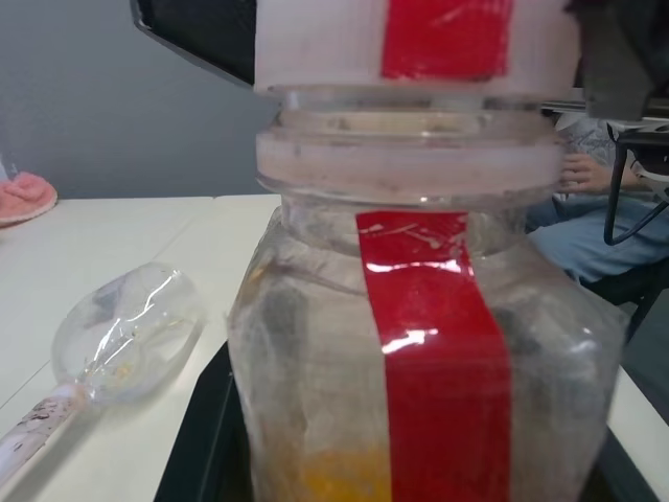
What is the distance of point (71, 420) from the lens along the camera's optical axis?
0.26 m

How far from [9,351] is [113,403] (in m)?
0.15

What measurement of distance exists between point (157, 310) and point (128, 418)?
0.232ft

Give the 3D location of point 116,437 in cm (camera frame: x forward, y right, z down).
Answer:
(24.6, -13.4, 11.3)

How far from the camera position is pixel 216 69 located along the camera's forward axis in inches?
2.54

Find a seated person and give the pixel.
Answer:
(596, 231)

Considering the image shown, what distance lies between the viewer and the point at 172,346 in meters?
0.30

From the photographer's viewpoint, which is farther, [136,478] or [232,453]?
[136,478]

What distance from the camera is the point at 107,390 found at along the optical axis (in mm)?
248

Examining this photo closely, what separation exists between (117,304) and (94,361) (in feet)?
0.14

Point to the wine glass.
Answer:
(127, 335)

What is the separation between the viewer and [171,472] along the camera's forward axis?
0.184 ft

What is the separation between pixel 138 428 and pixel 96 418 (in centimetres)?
3.3

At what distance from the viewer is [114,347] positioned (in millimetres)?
250

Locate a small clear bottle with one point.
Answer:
(418, 346)

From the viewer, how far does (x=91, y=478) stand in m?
0.22

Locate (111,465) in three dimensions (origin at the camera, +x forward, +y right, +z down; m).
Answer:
(0.227, -0.127, 0.121)

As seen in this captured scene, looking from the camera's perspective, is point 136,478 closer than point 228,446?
No

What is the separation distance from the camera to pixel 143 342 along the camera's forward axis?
268 mm
